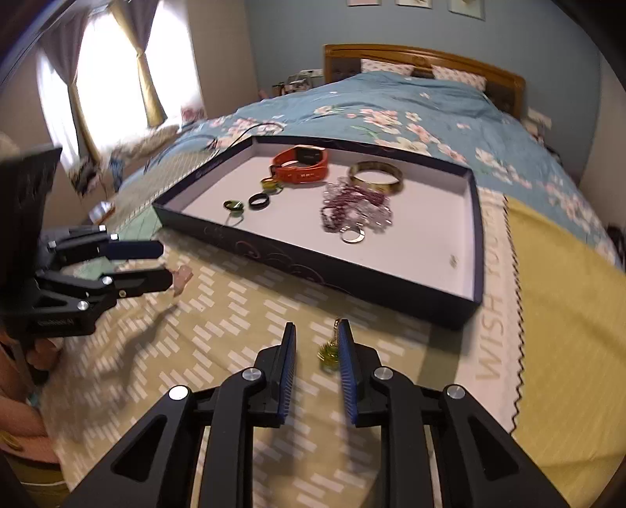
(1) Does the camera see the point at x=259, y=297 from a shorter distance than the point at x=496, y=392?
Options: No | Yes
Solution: No
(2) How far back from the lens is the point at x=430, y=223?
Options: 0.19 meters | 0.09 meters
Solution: 0.19 meters
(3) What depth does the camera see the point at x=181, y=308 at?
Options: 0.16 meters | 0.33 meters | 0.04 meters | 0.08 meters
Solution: 0.16 meters
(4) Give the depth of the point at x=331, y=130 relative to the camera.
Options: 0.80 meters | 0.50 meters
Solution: 0.50 meters
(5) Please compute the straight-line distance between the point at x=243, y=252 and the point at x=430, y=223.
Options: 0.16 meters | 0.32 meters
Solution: 0.16 meters
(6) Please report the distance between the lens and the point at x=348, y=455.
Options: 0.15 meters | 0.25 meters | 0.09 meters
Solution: 0.09 meters
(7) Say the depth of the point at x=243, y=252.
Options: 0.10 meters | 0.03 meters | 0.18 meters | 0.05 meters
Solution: 0.18 meters
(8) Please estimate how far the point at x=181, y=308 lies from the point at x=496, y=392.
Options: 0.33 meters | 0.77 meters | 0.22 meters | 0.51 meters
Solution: 0.22 meters
